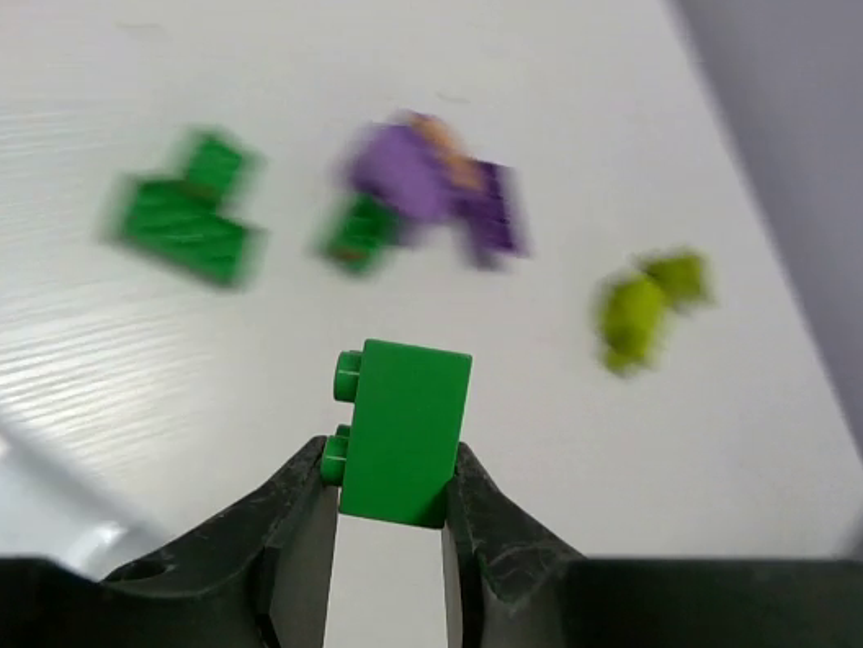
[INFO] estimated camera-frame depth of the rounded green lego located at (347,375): 12 centimetres
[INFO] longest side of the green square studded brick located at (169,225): 6 centimetres
